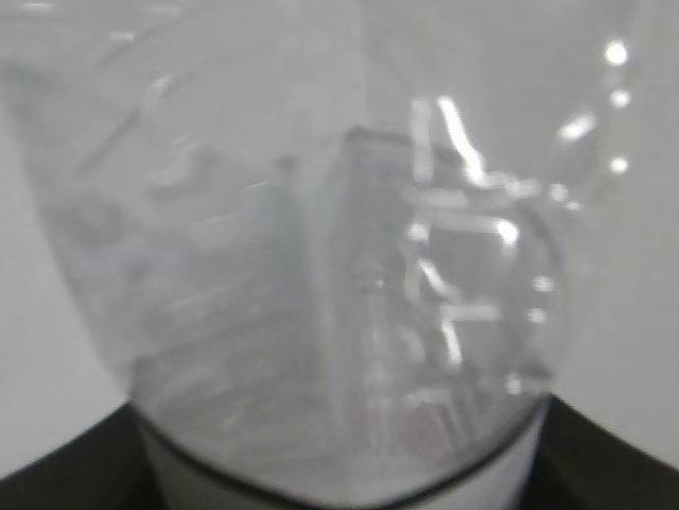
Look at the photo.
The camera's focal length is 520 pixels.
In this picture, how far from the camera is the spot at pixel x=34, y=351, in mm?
Somewhere near 310 mm.
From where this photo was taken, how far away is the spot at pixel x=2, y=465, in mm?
298 mm or so.
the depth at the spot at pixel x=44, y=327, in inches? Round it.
Somewhere near 12 in.
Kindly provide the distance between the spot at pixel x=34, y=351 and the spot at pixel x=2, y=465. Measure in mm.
Estimated: 65 mm.
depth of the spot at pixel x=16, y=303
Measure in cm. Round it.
Close to 32 cm.
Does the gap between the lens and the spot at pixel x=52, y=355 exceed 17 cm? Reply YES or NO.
YES
